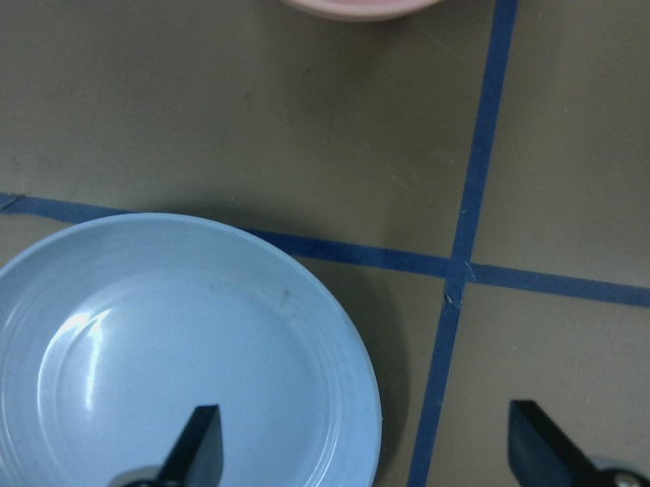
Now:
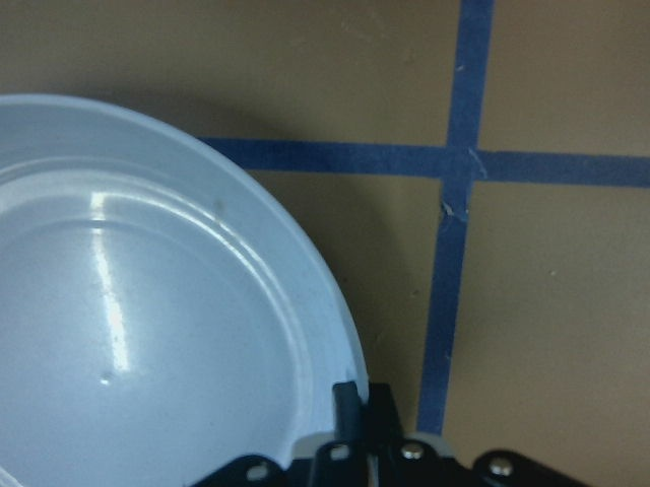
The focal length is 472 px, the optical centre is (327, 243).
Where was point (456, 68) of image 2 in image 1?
[461, 211]
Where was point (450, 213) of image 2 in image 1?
[450, 302]
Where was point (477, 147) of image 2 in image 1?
[470, 261]
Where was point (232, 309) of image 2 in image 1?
[296, 355]
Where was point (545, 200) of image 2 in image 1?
[511, 299]
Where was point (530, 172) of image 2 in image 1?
[502, 280]
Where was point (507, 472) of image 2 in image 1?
on the gripper
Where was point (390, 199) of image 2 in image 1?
[411, 288]
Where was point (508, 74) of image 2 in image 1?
[492, 218]
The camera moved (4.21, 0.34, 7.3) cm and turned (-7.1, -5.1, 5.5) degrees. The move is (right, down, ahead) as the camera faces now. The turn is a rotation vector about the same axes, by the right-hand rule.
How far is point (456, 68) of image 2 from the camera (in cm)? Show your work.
Same point in image 1: (461, 211)
Lens distortion: small
With the camera's turn undone = (461, 211) rotated by (7.1, 5.1, -5.5) degrees = (504, 134)
Disparity in y = 134 - 68 = 66 px
Pixels from centre = 134 - 243 = -109 px
Depth = (focal length * move down - pixels from centre * move ahead) / disparity = (472 * 0.34 - (-109) * 7.3) / 66 = (160.48 - (-795.7)) / 66 = 956.18 / 66 = 14.5 cm
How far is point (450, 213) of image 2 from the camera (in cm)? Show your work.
Same point in image 1: (450, 302)
Lens distortion: small
With the camera's turn undone = (450, 302) rotated by (7.1, 5.1, -5.5) degrees = (498, 230)
Disparity in x = 498 - 450 = 48 px
Pixels from centre = 498 - 327 = 171 px
Depth = (focal length * move right - pixels from centre * move ahead) / disparity = (472 * 4.21 - 171 * 7.3) / 48 = (1987.12 - 1248.3) / 48 = 738.82 / 48 = 15.4 cm
